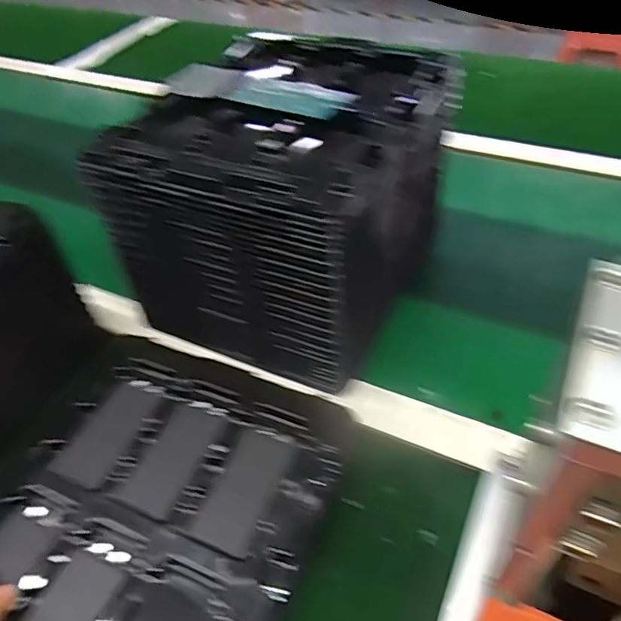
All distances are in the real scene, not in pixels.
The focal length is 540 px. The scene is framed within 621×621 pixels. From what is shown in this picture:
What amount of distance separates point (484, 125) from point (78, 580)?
0.702 metres

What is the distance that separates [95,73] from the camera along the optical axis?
99.9cm

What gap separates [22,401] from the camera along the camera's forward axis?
0.445 metres

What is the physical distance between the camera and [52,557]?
34.9 cm

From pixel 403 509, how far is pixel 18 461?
0.320 m

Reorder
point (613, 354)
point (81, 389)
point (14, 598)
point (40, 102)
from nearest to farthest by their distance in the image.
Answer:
point (613, 354) → point (14, 598) → point (81, 389) → point (40, 102)

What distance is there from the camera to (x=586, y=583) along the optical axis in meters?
0.228

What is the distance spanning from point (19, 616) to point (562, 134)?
794mm

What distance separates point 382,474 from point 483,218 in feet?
1.114

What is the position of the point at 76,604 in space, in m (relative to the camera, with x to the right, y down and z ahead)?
(-0.141, 0.177, 0.325)

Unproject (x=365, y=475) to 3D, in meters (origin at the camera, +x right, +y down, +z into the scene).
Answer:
(0.041, 0.123, 0.401)

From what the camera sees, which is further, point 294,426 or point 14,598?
point 294,426

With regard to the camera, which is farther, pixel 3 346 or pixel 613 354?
pixel 3 346

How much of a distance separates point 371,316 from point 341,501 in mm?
166

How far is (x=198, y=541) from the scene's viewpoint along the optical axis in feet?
1.140

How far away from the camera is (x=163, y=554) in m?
0.343

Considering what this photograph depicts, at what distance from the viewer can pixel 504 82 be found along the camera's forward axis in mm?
791

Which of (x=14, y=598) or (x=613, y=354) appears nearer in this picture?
(x=613, y=354)

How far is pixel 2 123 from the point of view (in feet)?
4.972

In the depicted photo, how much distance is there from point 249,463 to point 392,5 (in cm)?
257.6

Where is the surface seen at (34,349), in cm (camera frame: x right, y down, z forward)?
(-22.8, 3.3, 44.5)

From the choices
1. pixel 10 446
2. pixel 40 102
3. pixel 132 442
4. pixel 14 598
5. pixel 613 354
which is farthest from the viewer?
pixel 40 102

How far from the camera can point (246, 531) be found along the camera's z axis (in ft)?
1.134
